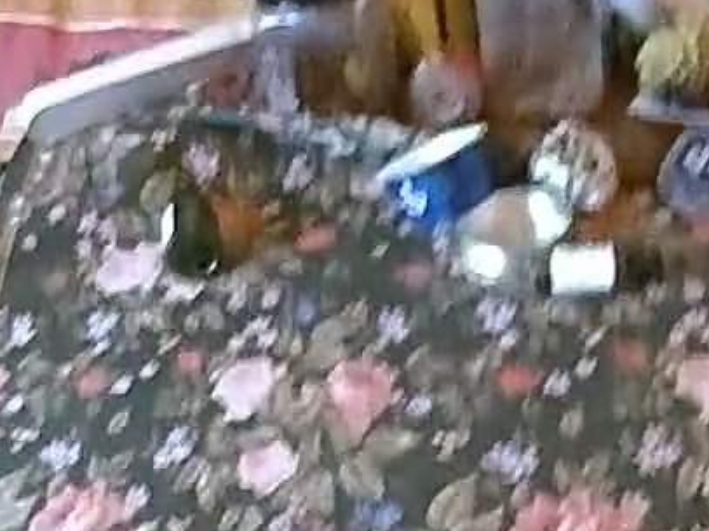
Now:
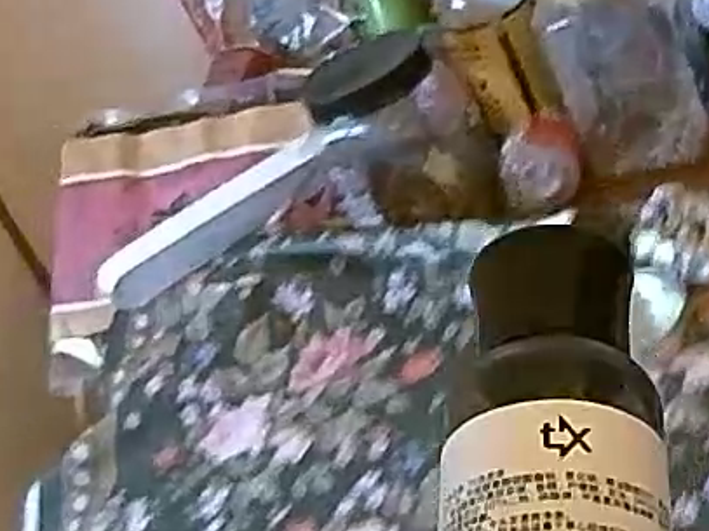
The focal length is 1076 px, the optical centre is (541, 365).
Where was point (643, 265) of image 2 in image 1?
[538, 184]
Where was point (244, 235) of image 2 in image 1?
[164, 96]
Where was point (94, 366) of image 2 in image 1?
out of view
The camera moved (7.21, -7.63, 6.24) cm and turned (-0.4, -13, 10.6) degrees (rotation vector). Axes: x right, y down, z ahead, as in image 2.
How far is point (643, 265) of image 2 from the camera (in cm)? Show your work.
Match in image 1: (538, 184)
Lens distortion: small
Corrected for the turn = (538, 184) rotated by (0.4, 13, -10.6) degrees = (750, 153)
Parallax in y = 153 - 265 = -112 px
Pixels from centre = 153 - 365 = -212 px
Depth = (focal length * move down - pixels from centre * move ahead) / parallax = (1076 * (-7.63) - (-212) * 6.24) / (-112) = (-8209.88 - (-1322.88)) / (-112) = -6887 / (-112) = 61.5 cm
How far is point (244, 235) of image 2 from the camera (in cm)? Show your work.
Match in image 1: (164, 96)
Lens distortion: too large to triangulate
Depth by eye ≈ 74.7 cm
